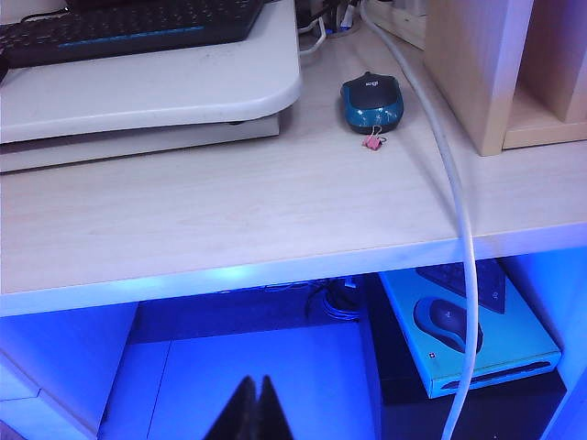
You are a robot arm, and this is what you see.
<question>Estimate the left/right move needed to align the gripper with the blue mouse located at (x=373, y=102).</question>
<answer>The left/right displacement of the blue mouse located at (x=373, y=102) relative to the tool tip is 7.1 cm to the right.</answer>
<question>How far does the arm still need to advance before the fingertips are even with the blue mouse located at (x=373, y=102)?</question>
<answer>Counting only the direction the gripper points, the blue mouse located at (x=373, y=102) is ahead of the jaw tips by 32.0 cm.</answer>
